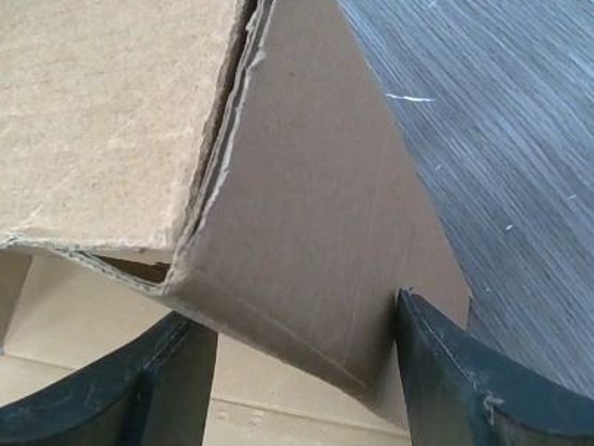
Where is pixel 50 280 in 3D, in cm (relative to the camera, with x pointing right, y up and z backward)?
(-13.9, -3.3, -32.9)

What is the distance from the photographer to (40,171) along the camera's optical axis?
87 mm

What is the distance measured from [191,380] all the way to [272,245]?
0.146 ft

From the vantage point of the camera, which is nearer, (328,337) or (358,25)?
(328,337)

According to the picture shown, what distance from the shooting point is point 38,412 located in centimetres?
7.5

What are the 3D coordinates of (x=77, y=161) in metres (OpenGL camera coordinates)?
(-0.032, 0.009, -0.085)

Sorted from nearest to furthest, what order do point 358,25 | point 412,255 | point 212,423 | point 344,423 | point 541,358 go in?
1. point 412,255
2. point 541,358
3. point 344,423
4. point 212,423
5. point 358,25

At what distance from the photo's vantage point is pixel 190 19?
0.288ft

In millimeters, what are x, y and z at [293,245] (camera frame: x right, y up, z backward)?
(-1, -4, -96)

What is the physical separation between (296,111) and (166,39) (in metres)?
0.023

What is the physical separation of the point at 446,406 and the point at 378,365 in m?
0.044

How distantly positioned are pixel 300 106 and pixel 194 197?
0.029 m

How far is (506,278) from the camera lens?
229 millimetres

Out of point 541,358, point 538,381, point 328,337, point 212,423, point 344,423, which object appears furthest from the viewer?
point 212,423

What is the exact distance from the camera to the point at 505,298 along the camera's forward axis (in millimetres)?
226

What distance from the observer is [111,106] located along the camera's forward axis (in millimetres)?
87

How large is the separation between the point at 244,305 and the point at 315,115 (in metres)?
0.036

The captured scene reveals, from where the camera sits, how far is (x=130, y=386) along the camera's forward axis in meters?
0.087

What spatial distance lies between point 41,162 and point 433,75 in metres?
0.226

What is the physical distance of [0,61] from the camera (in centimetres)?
10.4

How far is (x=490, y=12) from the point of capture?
278 mm

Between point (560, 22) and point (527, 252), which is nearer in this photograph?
point (527, 252)

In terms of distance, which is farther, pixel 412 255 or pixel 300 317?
pixel 412 255
